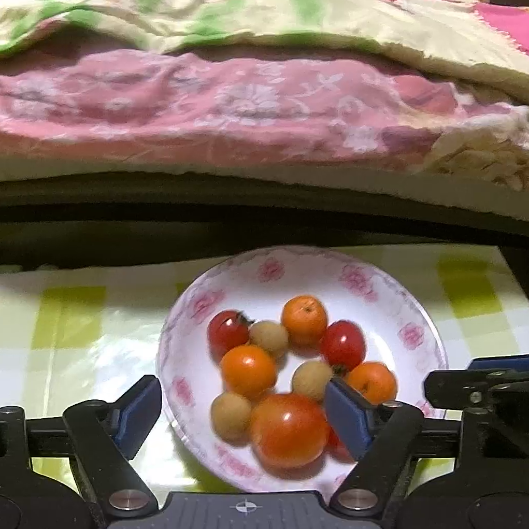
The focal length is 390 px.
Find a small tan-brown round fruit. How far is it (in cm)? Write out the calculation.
Position in the image: (230, 410)
Opposite edges: (210, 414), (249, 420)
Apparent span = √((249 − 210)² + (420 − 414)²) = 39 px
Real span ≈ 2.2 cm
Depth = focal length × real span ÷ apparent span = 390 × 2.2 ÷ 39 = 22.0 cm
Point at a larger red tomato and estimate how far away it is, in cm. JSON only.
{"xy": [288, 426], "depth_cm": 19.4}
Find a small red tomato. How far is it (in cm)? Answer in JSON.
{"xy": [343, 342], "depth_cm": 24.3}
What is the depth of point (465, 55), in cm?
28.4
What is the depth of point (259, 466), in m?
0.206
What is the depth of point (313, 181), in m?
0.281
